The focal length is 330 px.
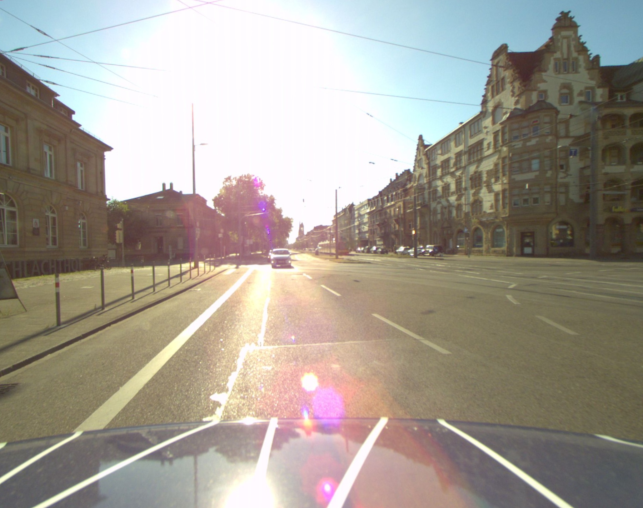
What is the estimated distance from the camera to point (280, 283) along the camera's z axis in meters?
15.3

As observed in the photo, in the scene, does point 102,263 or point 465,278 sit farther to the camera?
point 102,263

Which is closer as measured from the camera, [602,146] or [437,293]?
[437,293]

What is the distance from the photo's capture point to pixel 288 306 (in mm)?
9496

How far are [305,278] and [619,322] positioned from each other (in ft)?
40.4

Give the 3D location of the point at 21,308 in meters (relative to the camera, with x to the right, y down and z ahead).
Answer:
(-8.57, 1.57, 8.06)

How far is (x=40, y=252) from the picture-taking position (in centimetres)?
1694

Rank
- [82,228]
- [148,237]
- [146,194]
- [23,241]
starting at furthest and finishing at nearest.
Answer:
[146,194], [148,237], [82,228], [23,241]

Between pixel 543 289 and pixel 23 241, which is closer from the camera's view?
pixel 543 289

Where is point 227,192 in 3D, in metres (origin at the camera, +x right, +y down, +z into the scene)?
(-19.59, -12.33, 63.56)

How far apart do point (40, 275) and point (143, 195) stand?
41.4 metres

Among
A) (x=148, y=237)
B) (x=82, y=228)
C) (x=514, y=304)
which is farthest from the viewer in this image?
(x=148, y=237)

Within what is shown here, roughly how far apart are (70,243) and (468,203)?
47.4 meters

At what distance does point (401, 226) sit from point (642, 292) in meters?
53.6

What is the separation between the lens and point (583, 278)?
55.3 feet

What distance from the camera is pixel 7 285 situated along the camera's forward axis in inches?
261

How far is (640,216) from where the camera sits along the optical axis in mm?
37535

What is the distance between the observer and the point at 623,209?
3718 cm

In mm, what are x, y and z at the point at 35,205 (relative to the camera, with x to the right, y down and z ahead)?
(-16699, -2817, 16608)

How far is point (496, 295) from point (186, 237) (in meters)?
49.6

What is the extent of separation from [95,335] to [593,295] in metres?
14.2

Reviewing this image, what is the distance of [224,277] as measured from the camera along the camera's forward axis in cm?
1880

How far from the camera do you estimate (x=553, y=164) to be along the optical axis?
37.4 metres
